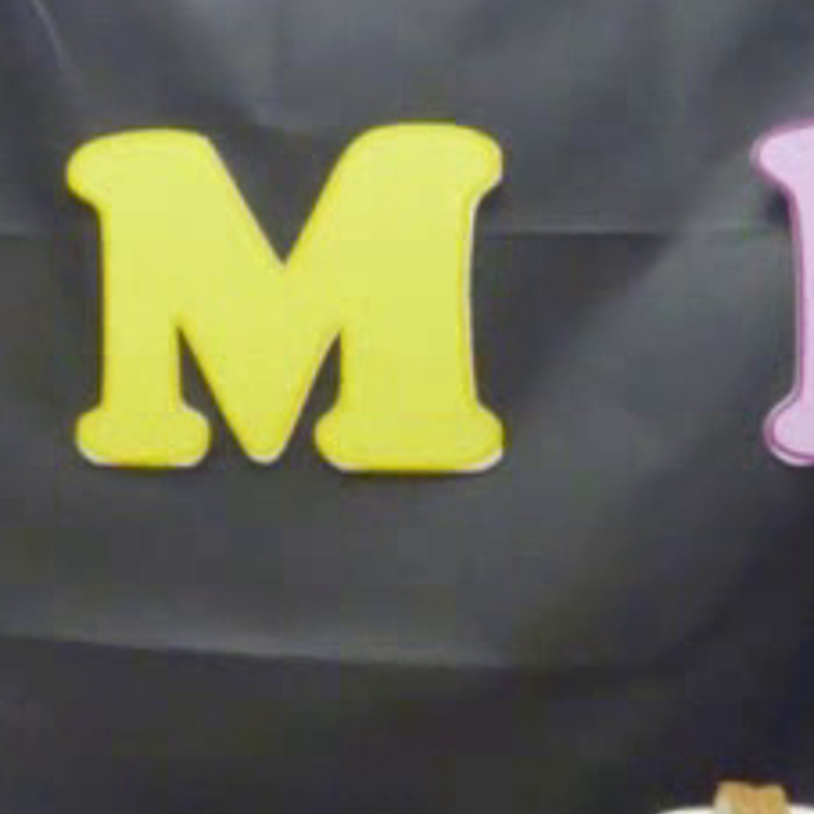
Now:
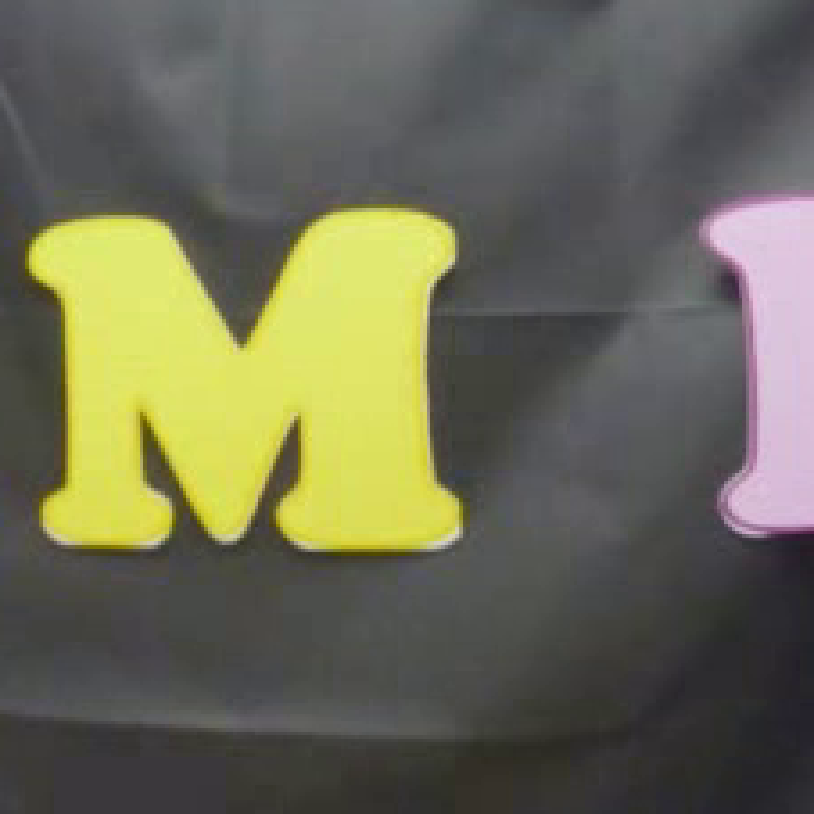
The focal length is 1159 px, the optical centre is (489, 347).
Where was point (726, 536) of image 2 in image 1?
[770, 464]
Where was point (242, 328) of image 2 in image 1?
[283, 243]
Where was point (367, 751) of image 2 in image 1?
[402, 677]
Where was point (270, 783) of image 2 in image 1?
[305, 709]
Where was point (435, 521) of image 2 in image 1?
[477, 442]
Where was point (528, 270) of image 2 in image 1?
[574, 189]
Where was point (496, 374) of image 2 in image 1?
[540, 293]
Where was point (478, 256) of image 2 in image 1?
[524, 173]
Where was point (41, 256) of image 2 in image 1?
[80, 171]
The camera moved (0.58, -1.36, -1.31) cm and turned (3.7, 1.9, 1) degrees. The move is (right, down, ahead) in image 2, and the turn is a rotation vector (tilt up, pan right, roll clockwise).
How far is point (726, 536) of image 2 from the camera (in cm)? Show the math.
Same point in image 1: (770, 464)
Lens distortion: too large to triangulate
Depth ≈ 89.5 cm
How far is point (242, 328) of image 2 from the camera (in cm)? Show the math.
Same point in image 1: (283, 243)
Lens distortion: too large to triangulate
Depth ≈ 91.6 cm
